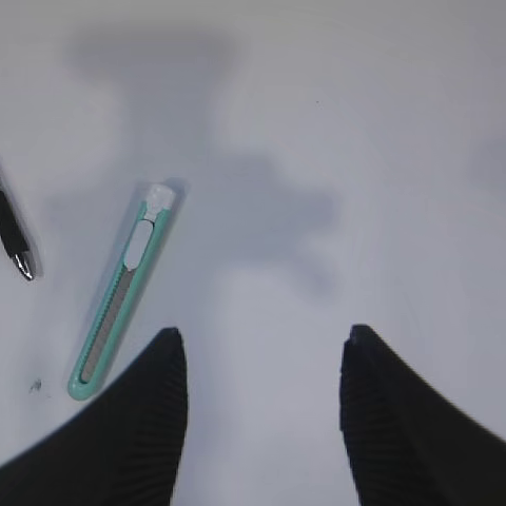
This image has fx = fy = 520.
[INFO] left or right the green utility knife seen at [128, 281]: left
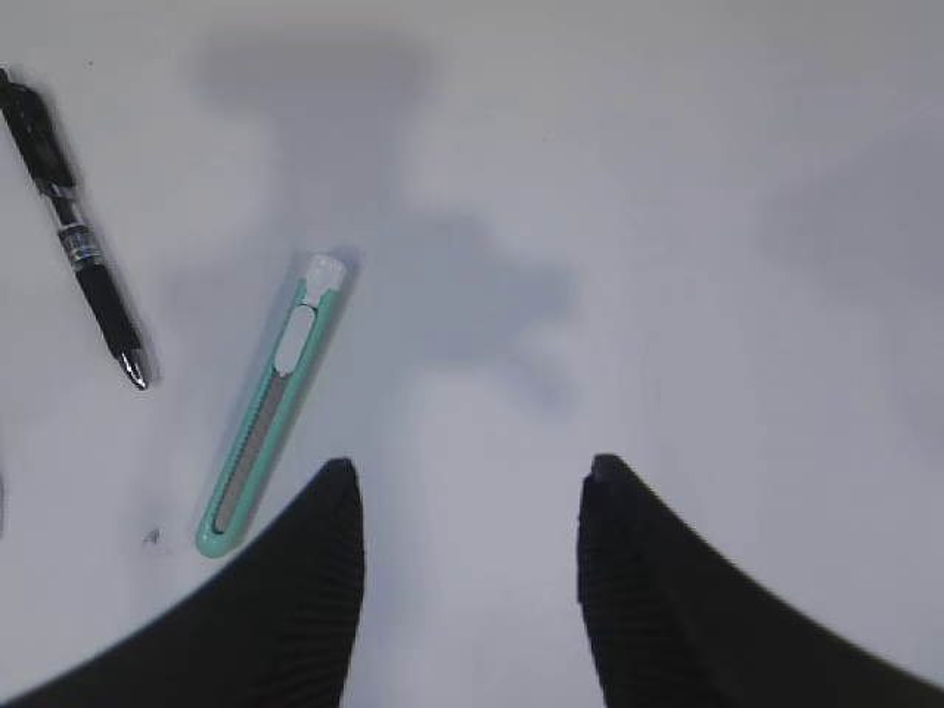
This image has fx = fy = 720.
[INFO] left or right the black pen seen at [24, 109]: left
